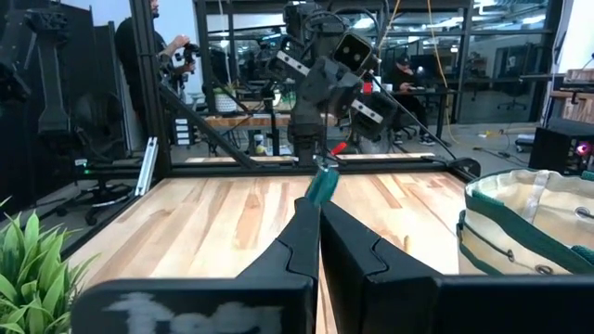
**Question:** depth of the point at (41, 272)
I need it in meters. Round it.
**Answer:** about 0.2 meters

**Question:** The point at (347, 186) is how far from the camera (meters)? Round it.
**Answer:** about 0.7 meters

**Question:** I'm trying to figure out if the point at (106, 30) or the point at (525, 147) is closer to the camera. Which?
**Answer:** the point at (106, 30)

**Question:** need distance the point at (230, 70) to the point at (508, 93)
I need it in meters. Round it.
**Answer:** about 4.1 meters

